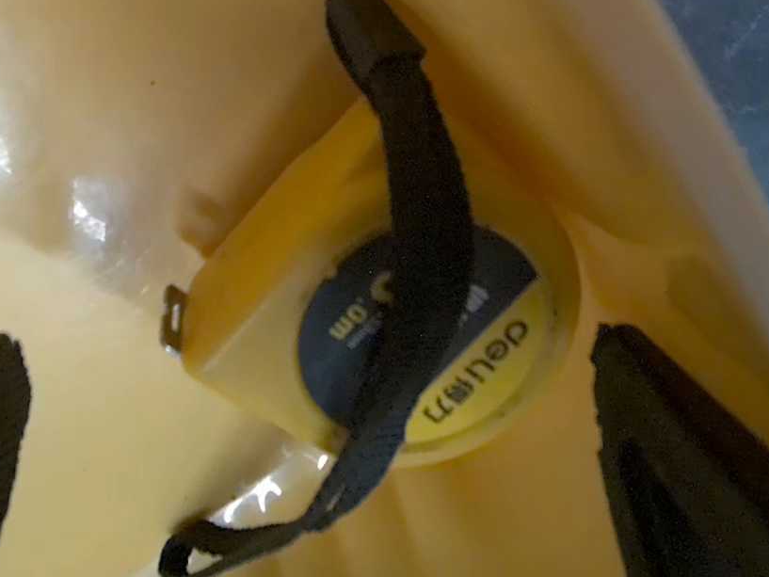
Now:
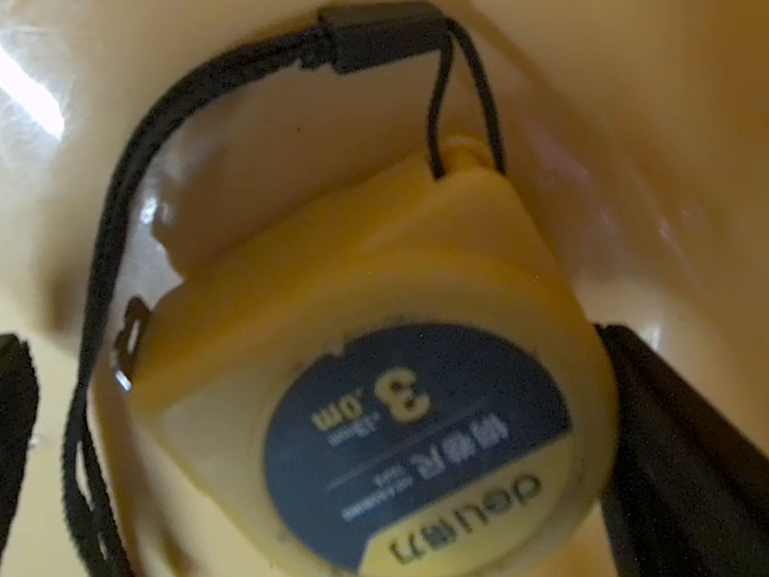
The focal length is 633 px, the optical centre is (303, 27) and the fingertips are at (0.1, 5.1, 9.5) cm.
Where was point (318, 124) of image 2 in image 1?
[170, 76]
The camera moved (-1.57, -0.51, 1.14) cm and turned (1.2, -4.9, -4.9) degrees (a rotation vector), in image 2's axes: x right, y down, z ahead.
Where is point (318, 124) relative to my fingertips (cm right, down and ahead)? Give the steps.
In image 1: (170, 76)
Lens distortion: small
With the camera's turn undone = (170, 76) rotated by (-1.2, 4.9, 4.9) degrees = (221, 79)
Shift in x = 221 - 318 = -97 px
Pixels from centre = 221 - 303 = -82 px
Depth = (focal length * move right - pixels from centre * move ahead) / shift = (633 * (-1.57) - (-82) * 1.14) / (-97) = (-993.81 - (-93.48)) / (-97) = -900.33 / (-97) = 9.3 cm
Right of the camera = (x - centre x) * depth / focal length = (318 - 303) * 9.3 / 633 = 0.2 cm
Down from the camera = (y - centre y) * depth / focal length = (124 - 27) * 9.3 / 633 = 1.4 cm
From the fingertips = (right, down, depth) - fingertips = (0.2, 1.4, 9.3) - (0.1, 5.1, 9.5) = (0.1, -3.7, -0.2) cm
Between the fingers? no
